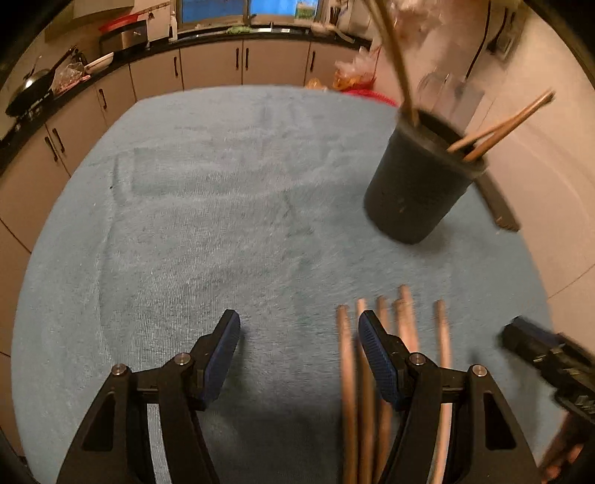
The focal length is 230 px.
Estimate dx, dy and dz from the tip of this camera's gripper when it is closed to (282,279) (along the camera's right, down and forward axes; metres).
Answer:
(-0.010, -0.019, 0.028)

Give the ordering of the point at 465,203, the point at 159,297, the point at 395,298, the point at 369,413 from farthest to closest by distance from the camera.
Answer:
the point at 465,203 > the point at 395,298 > the point at 159,297 > the point at 369,413

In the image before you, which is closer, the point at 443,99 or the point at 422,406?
the point at 422,406

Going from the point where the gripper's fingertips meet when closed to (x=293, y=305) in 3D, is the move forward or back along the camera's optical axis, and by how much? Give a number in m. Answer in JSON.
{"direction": "forward", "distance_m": 0.019}

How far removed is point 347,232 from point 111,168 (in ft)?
0.952

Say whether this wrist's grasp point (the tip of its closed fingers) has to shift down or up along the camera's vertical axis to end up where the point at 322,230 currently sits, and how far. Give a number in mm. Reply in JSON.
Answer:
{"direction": "up", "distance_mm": 55}

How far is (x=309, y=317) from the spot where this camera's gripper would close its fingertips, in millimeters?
19

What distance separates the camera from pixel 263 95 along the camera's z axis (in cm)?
32.6

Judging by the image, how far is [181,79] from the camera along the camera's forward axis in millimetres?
912

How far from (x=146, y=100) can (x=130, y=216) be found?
0.357m

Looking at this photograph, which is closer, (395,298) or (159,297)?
(159,297)

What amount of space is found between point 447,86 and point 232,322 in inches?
18.47

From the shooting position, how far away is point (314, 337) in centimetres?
14.0

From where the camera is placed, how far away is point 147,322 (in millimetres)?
127

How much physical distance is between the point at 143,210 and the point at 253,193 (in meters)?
0.106

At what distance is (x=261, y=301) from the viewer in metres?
0.148

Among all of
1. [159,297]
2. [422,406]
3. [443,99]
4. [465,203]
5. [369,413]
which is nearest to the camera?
[422,406]

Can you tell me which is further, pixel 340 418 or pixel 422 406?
pixel 340 418

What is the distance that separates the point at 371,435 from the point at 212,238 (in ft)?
0.590

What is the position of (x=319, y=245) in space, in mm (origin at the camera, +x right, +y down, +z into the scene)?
(17, -8, 177)

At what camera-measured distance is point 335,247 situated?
0.178 m

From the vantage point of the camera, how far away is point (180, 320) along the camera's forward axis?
133 mm

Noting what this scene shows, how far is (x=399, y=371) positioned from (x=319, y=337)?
7.5 cm

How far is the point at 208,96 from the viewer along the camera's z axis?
1.028 feet

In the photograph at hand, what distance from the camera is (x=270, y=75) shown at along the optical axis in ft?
3.286

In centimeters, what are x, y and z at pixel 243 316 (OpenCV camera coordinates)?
(-3.5, 3.9, 14.1)

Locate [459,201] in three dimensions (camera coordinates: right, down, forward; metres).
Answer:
(0.218, -0.074, 0.246)
